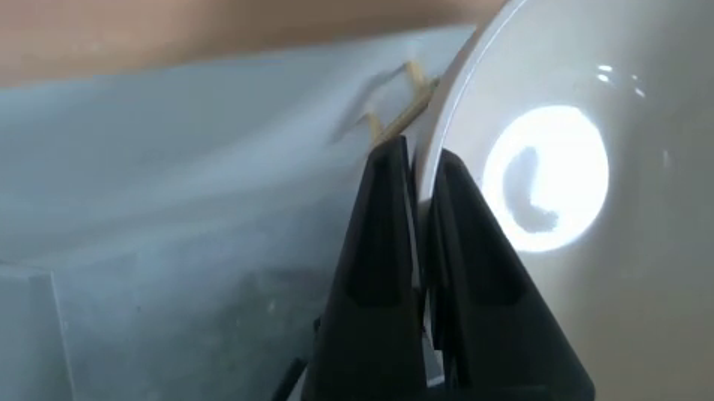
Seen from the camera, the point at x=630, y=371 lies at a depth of 16.7 cm.
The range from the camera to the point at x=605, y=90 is 16.8 cm.
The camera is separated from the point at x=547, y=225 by 18.2 cm.
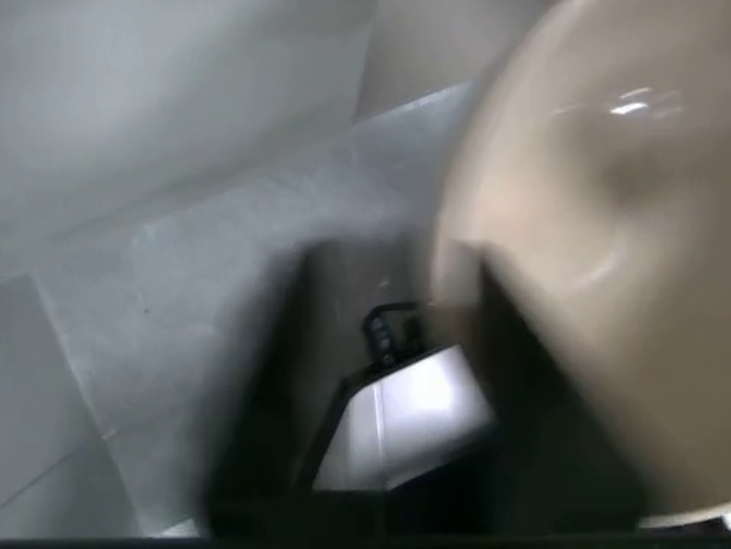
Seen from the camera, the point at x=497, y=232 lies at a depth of 15.7 cm.
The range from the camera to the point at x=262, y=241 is 63.7 cm.
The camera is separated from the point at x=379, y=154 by 65.1 cm.
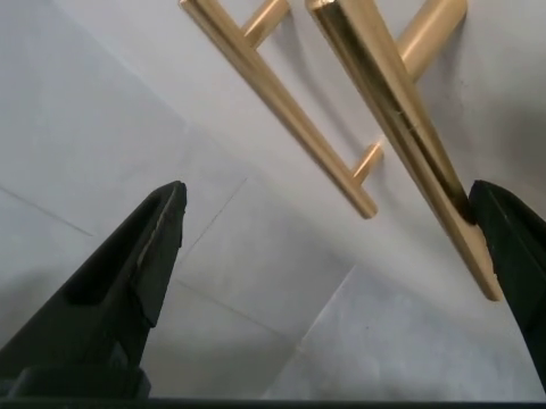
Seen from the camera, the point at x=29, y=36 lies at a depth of 38.5 cm.
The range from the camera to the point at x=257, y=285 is 72.3 cm.
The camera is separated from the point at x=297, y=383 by 80.8 cm.
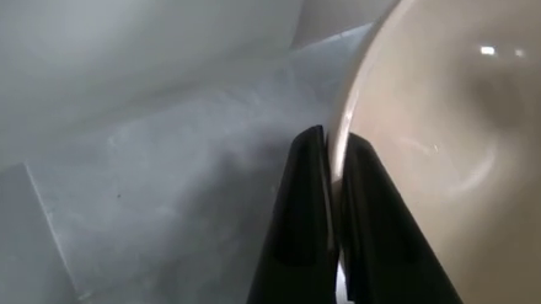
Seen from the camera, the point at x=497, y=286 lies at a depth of 15.5 cm.
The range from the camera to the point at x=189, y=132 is 64.8 cm.
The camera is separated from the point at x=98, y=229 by 64.4 cm.
